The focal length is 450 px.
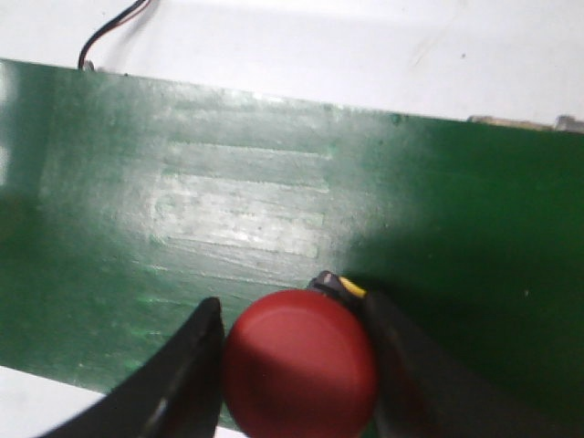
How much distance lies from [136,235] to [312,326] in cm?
13.2

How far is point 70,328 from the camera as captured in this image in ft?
0.692

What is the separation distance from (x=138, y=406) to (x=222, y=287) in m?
0.130

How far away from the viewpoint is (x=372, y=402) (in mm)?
98

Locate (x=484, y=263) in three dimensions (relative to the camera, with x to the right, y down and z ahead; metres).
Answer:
(0.079, 0.022, 0.182)

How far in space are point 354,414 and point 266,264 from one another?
105 mm

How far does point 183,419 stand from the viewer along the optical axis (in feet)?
0.252

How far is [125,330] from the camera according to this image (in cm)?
20.6

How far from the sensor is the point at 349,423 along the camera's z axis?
9.7 centimetres

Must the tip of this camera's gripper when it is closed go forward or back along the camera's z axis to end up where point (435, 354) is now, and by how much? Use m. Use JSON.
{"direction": "back", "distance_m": 0.032}

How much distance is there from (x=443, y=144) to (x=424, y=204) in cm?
2.6

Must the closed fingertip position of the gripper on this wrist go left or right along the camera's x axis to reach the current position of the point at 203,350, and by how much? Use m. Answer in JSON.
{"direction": "left", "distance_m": 0.020}

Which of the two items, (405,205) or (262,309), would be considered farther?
(405,205)

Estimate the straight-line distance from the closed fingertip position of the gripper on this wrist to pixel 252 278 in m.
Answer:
0.084

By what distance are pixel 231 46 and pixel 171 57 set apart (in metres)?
0.040

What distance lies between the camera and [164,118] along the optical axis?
0.211 meters

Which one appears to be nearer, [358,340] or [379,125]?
[358,340]

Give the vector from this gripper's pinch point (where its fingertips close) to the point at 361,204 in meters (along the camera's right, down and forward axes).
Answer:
(0.028, -0.034, 0.075)

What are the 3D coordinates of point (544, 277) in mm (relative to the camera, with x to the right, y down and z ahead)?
(100, 27, 178)

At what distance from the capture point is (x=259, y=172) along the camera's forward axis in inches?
7.91

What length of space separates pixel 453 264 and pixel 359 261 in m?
0.038

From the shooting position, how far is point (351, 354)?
0.326 ft

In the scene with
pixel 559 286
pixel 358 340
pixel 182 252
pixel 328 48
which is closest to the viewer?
pixel 358 340

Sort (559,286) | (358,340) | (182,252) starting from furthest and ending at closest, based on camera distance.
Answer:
(182,252)
(559,286)
(358,340)

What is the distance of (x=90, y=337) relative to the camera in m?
0.209

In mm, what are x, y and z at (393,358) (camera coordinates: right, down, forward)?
(21, 29, 89)

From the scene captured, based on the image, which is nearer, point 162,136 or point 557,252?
point 557,252
